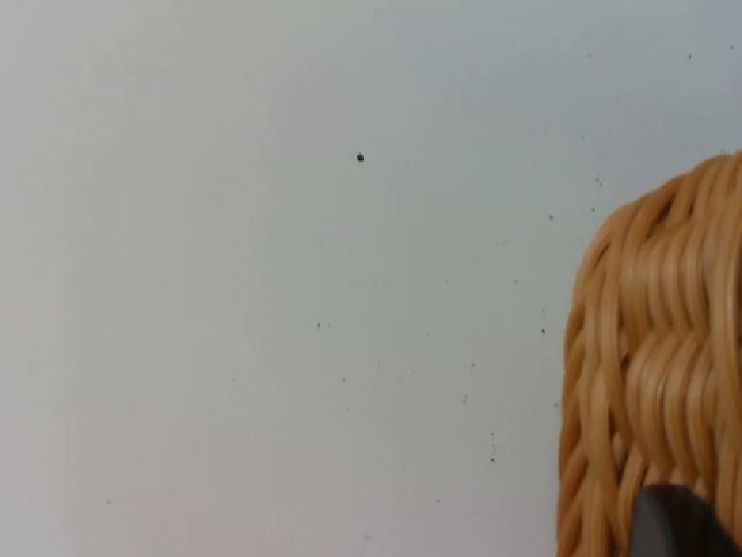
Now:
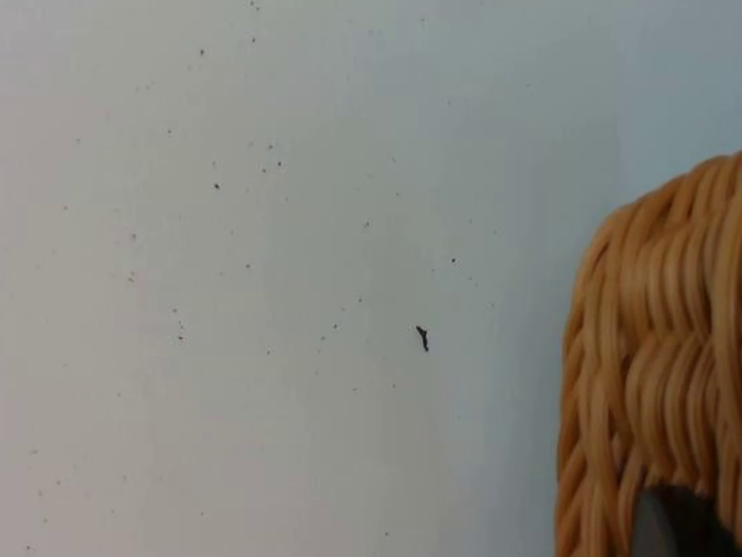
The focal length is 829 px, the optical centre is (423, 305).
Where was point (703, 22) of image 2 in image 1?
out of view
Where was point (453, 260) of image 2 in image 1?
hidden
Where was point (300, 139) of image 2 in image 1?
hidden
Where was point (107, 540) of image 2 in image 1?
out of view
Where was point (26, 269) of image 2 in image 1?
[394, 381]
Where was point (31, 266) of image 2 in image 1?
[398, 380]
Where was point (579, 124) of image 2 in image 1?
out of view
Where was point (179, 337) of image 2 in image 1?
[495, 461]
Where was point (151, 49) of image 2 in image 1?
[515, 211]
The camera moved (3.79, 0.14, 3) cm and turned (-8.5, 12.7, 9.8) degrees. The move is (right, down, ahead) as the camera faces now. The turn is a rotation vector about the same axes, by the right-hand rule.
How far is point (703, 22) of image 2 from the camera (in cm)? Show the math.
In image 1: out of view, so can't triangulate
Estimated depth ≈ 42.2 cm
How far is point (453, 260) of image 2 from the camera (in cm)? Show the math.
In image 1: hidden, so can't triangulate
Estimated depth ≈ 30.1 cm
